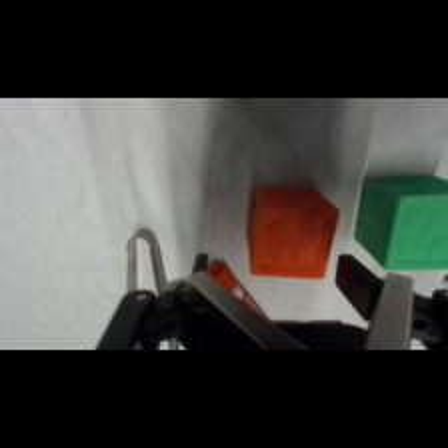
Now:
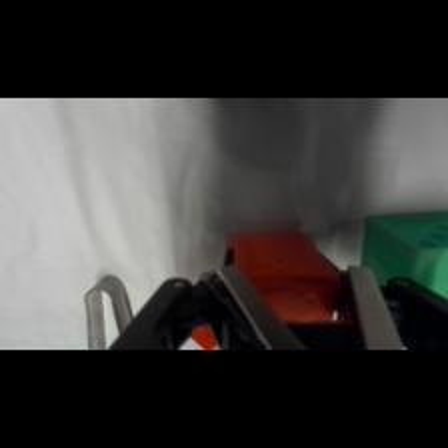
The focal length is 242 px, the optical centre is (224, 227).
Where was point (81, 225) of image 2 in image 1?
[124, 183]
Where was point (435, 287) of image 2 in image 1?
[411, 226]
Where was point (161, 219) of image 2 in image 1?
[192, 178]
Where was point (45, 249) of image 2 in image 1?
[91, 204]
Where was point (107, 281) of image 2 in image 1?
[143, 232]
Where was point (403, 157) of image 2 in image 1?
[393, 128]
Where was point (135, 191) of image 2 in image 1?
[172, 153]
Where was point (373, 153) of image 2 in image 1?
[369, 124]
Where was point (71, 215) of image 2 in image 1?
[116, 174]
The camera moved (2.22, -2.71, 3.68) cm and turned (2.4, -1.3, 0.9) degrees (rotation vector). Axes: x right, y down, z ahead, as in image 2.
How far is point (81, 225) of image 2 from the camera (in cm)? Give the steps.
Match in image 1: (124, 183)
Lens distortion: small
Without the rotation = (124, 183) rotated by (-2.4, 1.3, -0.9) degrees = (130, 195)
Disparity in x = 130 − 81 = 49 px
Pixels from centre = 130 − 224 = -94 px
Depth = (focal length × move right − pixels from centre × move ahead) / disparity = (242 × 2.22 − (-94) × 3.68) / 49 = (537.24 − (-345.92)) / 49 = 883.16 / 49 = 18.0 cm
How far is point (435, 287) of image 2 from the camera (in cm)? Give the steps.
Match in image 1: (411, 226)
Lens distortion: small
Without the rotation = (411, 226) rotated by (-2.4, 1.3, -0.9) degrees = (420, 233)
Disparity in y = 233 − 287 = -54 px
Pixels from centre = 233 − 227 = 6 px
Depth = (focal length × move down − pixels from centre × move ahead) / disparity = (242 × (-2.71) − 6 × 3.68) / (-54) = (-655.82 − 22.08) / (-54) = -677.9 / (-54) = 12.6 cm
